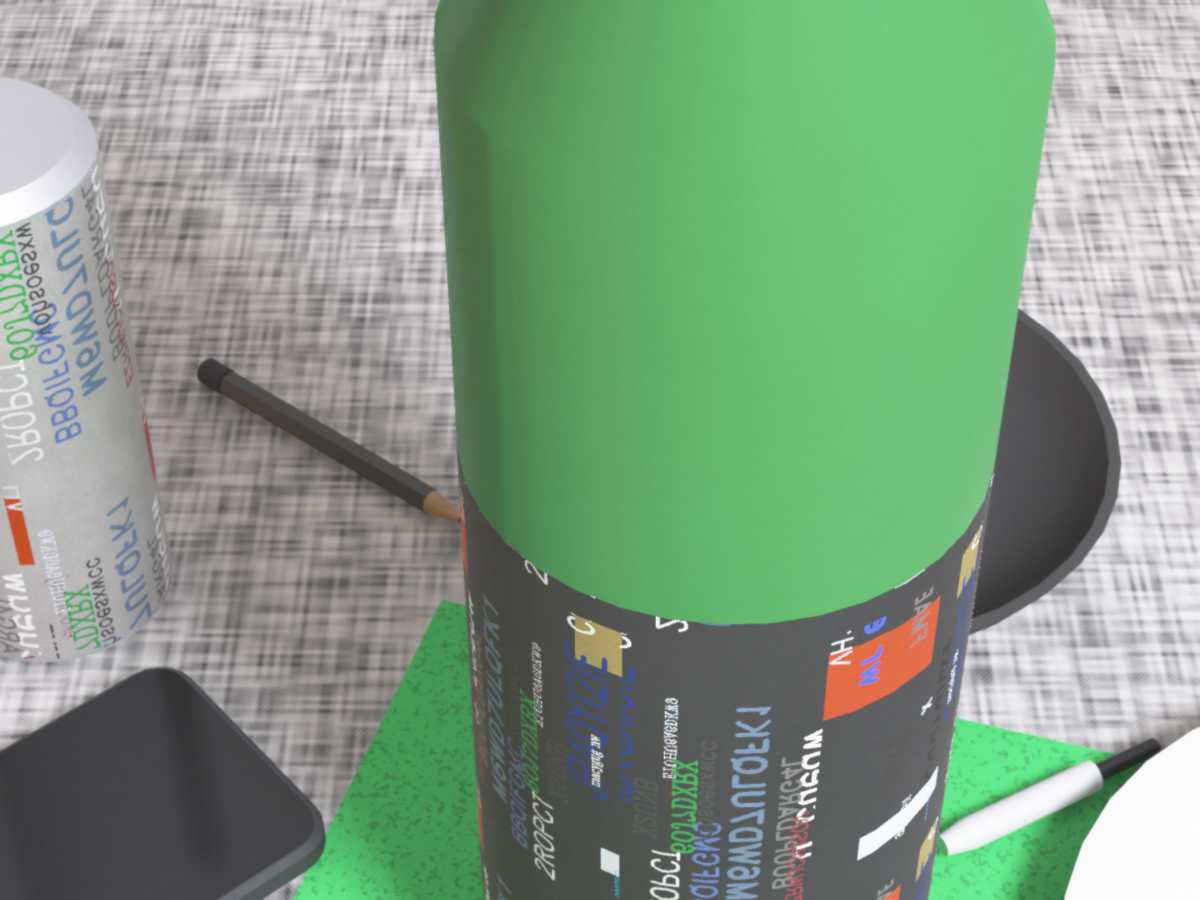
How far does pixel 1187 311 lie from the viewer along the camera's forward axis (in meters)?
0.656

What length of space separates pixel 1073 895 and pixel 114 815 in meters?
0.205

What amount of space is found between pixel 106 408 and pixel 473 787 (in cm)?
11.7

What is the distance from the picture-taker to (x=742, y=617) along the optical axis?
0.358 m

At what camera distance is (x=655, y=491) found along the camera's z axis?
0.343 meters

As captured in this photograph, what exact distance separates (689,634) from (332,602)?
0.229 m

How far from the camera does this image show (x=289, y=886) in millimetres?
515

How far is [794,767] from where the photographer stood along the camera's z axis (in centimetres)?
38.4

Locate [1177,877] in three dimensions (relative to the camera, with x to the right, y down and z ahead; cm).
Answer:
(12.1, 9.0, 50.0)

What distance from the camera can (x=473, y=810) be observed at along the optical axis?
0.529 meters

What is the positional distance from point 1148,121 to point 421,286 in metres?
0.229

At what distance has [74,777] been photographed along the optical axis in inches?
20.70

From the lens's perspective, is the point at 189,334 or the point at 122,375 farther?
the point at 189,334

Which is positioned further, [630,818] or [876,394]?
[630,818]

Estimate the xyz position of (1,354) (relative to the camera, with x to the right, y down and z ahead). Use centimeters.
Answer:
(-12.4, -2.0, 49.3)

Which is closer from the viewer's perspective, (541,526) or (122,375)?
(541,526)

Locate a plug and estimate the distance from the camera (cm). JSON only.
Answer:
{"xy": [1039, 800], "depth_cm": 52.2}

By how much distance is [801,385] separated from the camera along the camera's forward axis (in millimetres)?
327
